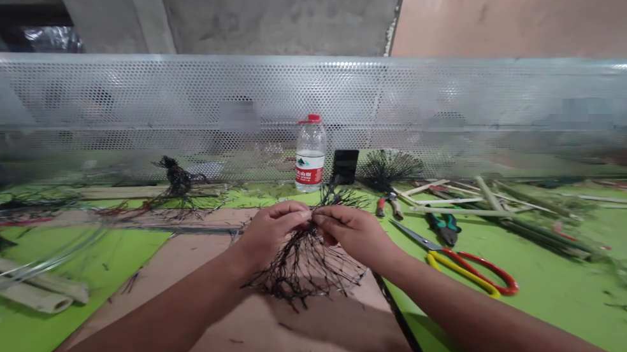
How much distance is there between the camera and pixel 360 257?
0.252 metres

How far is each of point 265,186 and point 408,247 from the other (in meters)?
0.489

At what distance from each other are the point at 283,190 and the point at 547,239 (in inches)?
26.16

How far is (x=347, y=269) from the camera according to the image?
14.29 inches

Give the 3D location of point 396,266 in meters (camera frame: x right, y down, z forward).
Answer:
(0.095, 0.140, 0.244)

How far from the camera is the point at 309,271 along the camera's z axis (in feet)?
1.167

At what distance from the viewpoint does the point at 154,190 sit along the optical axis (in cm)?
62.6

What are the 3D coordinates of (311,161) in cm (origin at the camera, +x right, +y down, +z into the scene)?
(-0.8, -5.8, 61.9)

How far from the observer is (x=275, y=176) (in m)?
0.815

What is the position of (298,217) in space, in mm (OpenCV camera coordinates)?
(-21, 73, 268)

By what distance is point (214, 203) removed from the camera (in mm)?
578

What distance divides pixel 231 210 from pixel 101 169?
0.778m

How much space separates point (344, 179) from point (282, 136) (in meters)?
0.449

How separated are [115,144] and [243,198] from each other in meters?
1.310

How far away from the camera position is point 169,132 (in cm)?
113.5

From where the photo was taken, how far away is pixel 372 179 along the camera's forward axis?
72.7 centimetres

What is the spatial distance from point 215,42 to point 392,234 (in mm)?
2588

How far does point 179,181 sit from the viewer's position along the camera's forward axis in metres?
0.550
